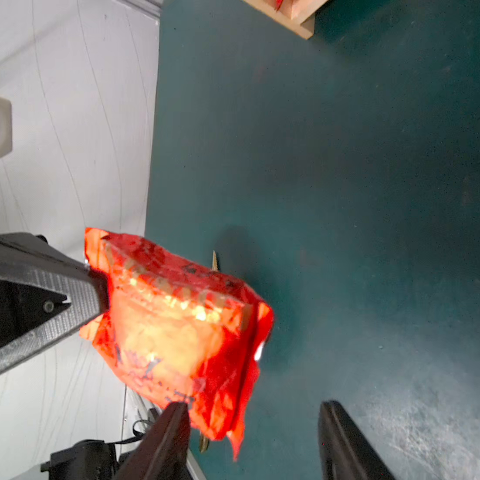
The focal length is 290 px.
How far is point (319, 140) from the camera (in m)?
0.226
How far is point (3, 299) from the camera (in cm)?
14.3
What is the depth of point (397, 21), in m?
0.181
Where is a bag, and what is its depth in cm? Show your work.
Location: (180, 334)
Edge pixels: (140, 393), (196, 264)
Span in pixels = sqrt((196 - 140)**2 + (393 - 264)**2) = 141 px
True span ~ 5.5 cm
Depth = focal length * true span / span in pixels = 290 * 5.5 / 141 = 11.3 cm
